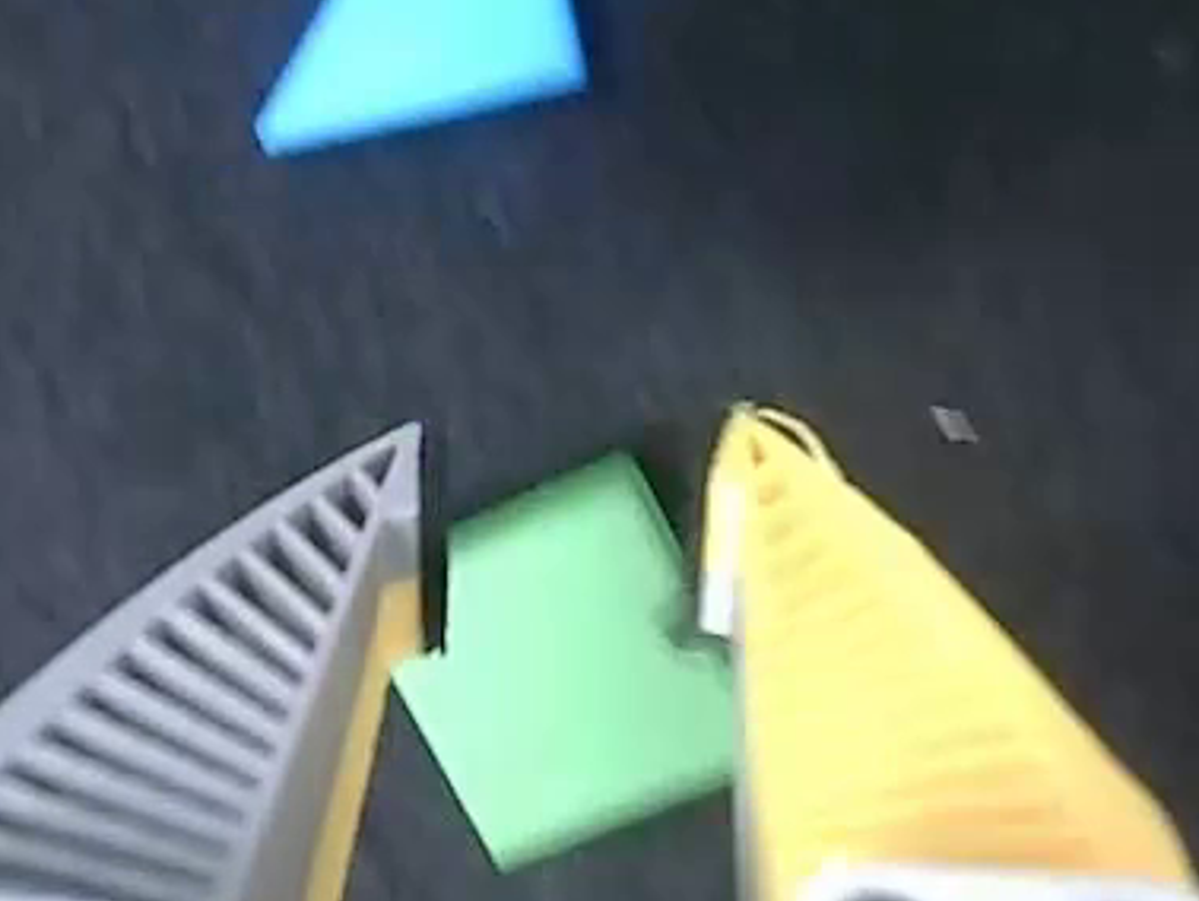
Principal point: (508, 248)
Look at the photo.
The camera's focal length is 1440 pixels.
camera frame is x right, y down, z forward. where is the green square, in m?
(0.006, 0.050, 0.157)
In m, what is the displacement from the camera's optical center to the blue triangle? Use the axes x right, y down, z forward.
(-0.006, -0.022, 0.140)
